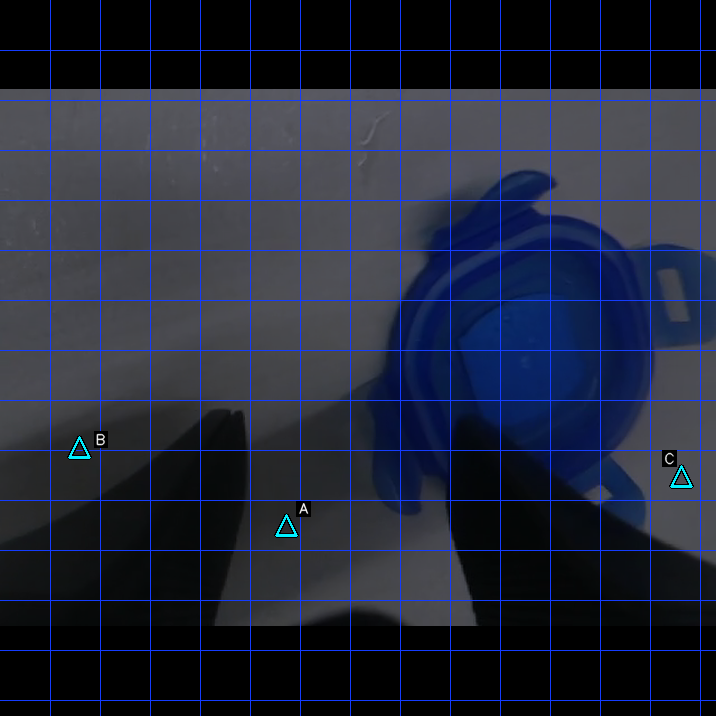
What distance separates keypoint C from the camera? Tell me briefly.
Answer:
19.7 centimeters.
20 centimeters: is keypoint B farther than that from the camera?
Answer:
no
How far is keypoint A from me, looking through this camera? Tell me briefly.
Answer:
Maybe 15.7 centimeters.
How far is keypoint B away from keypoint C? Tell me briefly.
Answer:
Straight line: 19.4 centimeters.
